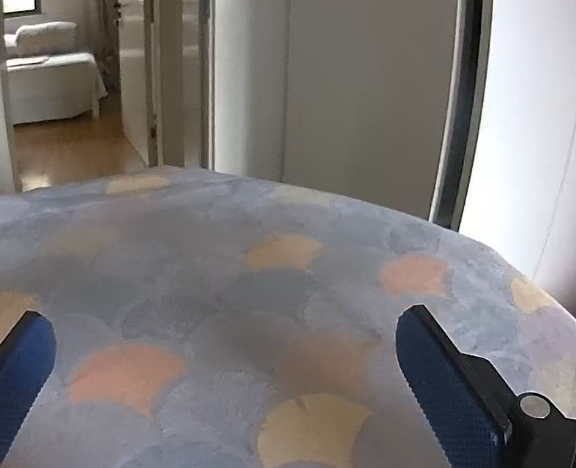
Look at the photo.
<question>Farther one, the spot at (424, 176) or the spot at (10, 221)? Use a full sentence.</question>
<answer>Of the two, the spot at (424, 176) and the spot at (10, 221), the farther is the spot at (424, 176).</answer>
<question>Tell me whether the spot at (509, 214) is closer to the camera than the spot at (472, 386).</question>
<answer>no</answer>
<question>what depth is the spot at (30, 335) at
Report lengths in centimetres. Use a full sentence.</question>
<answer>The range from the camera to the spot at (30, 335) is 9.1 centimetres.</answer>
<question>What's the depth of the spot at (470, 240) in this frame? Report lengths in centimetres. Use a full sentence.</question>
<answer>The camera is separated from the spot at (470, 240) by 35.8 centimetres.</answer>
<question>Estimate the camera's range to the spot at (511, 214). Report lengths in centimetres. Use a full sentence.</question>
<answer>The camera sees the spot at (511, 214) at a depth of 71.5 centimetres.</answer>
